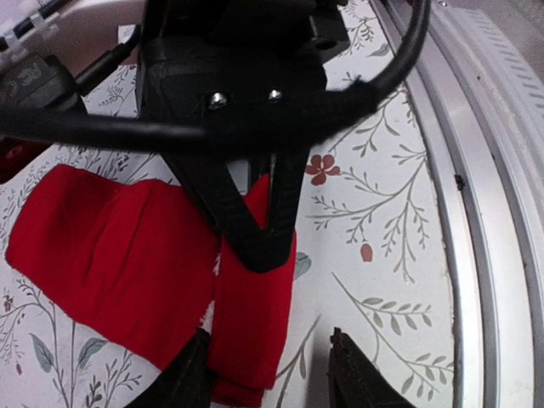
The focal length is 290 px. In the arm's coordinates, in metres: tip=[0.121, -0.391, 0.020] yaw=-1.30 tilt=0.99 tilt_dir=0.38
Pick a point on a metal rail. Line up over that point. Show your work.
Metal rail: at (484, 212)
Going straight down, the gripper lands at: (272, 346)
Gap right in the image: about 0.104 m
Gap up in the image: about 0.050 m
Image right, in the arm's axes = (cos(yaw), sin(yaw)) = (cos(-1.30), sin(-1.30)) = (0.267, -0.964)
Image up, in the arm's axes = (-sin(yaw), cos(yaw)) = (0.964, 0.267)
Move = gap right * image right + gap up * image up = 0.104 * (0.267, -0.964) + 0.050 * (0.964, 0.267) = (0.076, -0.087) m
Target = tip + move = (0.121, -0.391) + (0.076, -0.087) = (0.197, -0.478) m
Length of the move = sqrt(0.076^2 + (-0.087)^2) = 0.116 m
Lined up already (within 0.02 m)? 0.116 >= 0.02, so no
